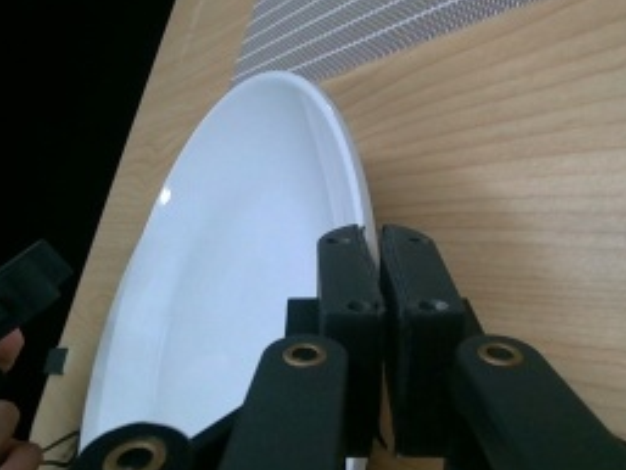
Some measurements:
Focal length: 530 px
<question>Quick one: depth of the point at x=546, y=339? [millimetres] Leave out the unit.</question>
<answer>123</answer>
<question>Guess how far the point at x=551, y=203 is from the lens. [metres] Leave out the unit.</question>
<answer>0.133</answer>
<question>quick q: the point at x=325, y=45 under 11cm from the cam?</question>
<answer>No</answer>
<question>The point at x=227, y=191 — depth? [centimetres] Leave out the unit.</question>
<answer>23.7</answer>
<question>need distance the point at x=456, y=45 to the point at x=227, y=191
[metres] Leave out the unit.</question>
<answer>0.114</answer>
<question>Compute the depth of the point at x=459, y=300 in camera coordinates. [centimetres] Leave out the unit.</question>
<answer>7.7</answer>
